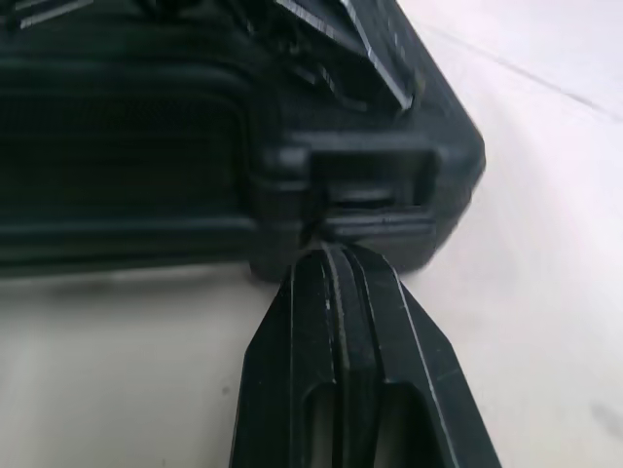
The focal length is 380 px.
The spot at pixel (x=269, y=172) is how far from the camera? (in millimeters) about 83 mm
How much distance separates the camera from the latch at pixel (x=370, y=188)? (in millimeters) about 91 mm
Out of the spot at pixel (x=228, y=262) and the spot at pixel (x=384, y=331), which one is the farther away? the spot at pixel (x=228, y=262)
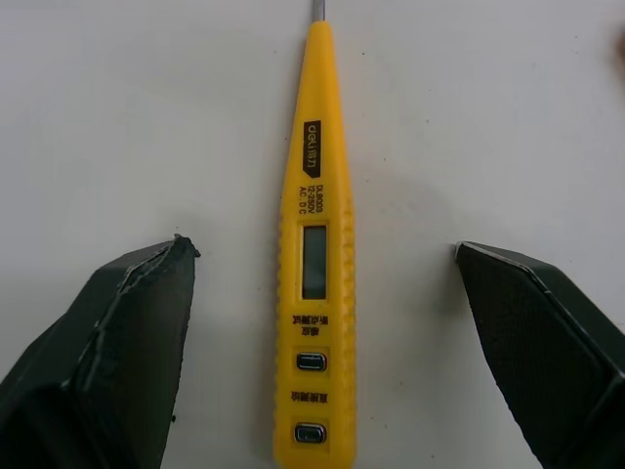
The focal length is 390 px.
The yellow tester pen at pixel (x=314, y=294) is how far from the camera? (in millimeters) about 87 mm
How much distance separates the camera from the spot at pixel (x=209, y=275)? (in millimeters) about 98 mm
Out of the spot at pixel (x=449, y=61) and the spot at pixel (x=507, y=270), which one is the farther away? the spot at pixel (x=449, y=61)
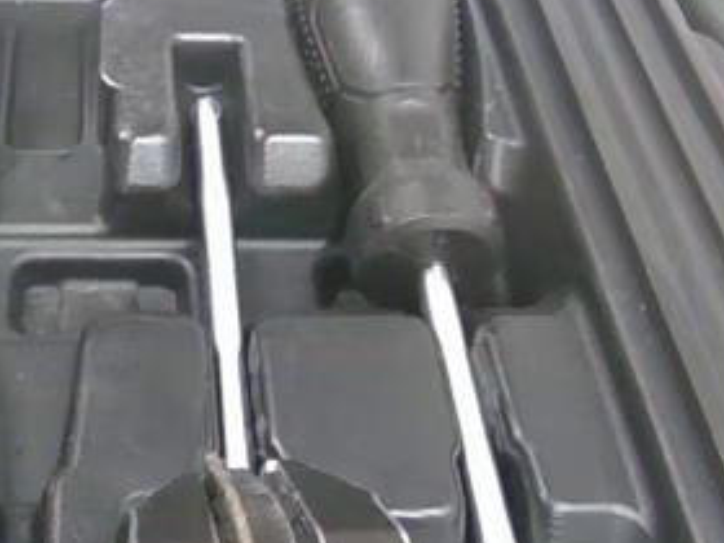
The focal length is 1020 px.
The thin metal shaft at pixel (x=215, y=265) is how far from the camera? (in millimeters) about 133 mm
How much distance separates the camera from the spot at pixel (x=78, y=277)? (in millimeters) about 142 mm
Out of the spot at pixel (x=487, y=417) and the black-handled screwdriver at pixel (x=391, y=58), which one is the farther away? the black-handled screwdriver at pixel (x=391, y=58)
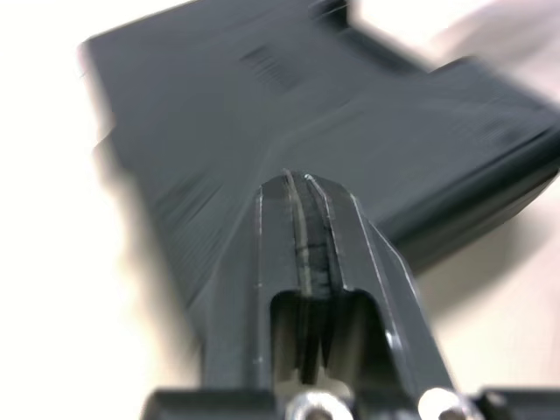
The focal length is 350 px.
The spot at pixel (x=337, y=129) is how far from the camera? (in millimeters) about 141 mm
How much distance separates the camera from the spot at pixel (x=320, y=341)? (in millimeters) about 61 mm
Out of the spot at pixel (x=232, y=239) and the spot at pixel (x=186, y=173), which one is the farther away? the spot at pixel (x=186, y=173)
